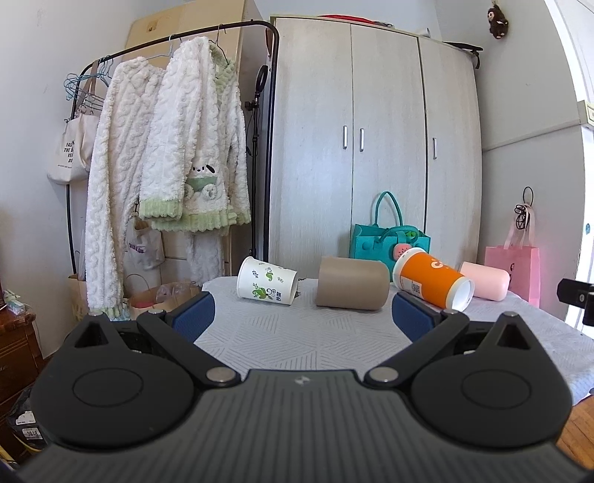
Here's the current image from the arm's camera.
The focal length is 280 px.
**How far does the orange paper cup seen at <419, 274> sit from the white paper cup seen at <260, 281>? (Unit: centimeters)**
The direct distance between the white paper cup seen at <260, 281> and the orange paper cup seen at <419, 274> works out to 25.8 centimeters.

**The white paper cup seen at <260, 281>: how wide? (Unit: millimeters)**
Width-wise, the white paper cup seen at <260, 281> comes in at 58 millimeters.

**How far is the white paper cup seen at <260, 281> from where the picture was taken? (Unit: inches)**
Relative to the camera, the white paper cup seen at <260, 281> sits at a depth of 15.5 inches.

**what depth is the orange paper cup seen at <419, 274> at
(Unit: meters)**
The orange paper cup seen at <419, 274> sits 0.427 meters from the camera.

